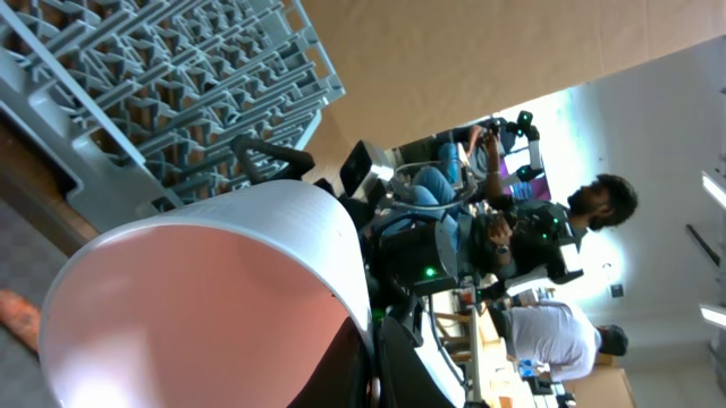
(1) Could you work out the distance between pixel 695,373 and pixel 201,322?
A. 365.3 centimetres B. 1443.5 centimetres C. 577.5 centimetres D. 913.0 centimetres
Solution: C
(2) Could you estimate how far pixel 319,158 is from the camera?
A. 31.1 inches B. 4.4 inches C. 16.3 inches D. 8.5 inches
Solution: A
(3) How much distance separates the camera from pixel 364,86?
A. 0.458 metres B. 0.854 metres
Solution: B
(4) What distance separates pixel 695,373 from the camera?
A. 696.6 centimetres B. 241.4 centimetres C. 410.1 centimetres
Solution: C
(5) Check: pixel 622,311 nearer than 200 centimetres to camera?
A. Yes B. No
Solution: B
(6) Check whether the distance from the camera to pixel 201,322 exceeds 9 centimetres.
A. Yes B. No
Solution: A
